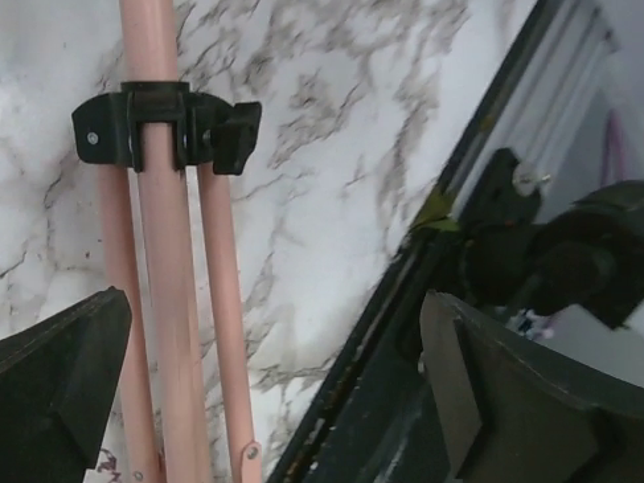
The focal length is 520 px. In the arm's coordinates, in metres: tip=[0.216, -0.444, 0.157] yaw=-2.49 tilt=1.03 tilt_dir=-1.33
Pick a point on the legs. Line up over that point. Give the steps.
Legs: at (168, 314)
Going straight down, the gripper lands at: (130, 283)
Gap right in the picture ≈ -0.013 m, ignoring height (the point only appears right of the landing spot because of the viewpoint)
Gap up in the picture ≈ -0.007 m
Picture right, in the arm's axes = (cos(yaw), sin(yaw)) = (cos(-2.49), sin(-2.49)) = (-0.795, -0.606)
Picture up, in the arm's axes = (-sin(yaw), cos(yaw)) = (0.606, -0.795)
Move = gap right × picture right + gap up × picture up = -0.013 × (-0.795, -0.606) + (-0.007) × (0.606, -0.795) = (0.006, 0.013) m
New position = tip + move = (0.216, -0.444) + (0.006, 0.013) = (0.222, -0.431) m
Length of the move = √(0.006² + 0.013²) = 0.014 m
Lined up already (within 0.02 m)? 0.014 < 0.02, so yes
